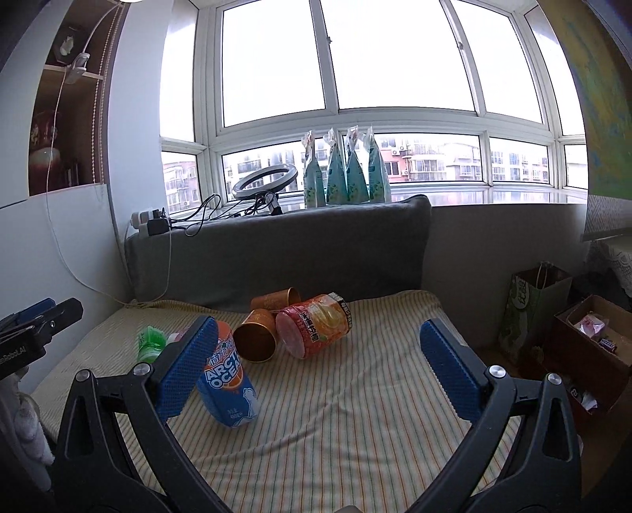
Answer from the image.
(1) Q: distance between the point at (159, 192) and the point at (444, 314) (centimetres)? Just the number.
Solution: 101
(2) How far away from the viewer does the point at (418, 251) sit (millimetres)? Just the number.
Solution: 507
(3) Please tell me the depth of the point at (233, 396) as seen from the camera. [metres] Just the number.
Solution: 0.21
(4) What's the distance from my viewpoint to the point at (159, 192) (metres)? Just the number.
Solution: 0.80
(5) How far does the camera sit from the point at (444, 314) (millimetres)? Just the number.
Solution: 403
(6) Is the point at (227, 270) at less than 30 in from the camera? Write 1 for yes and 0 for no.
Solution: 1
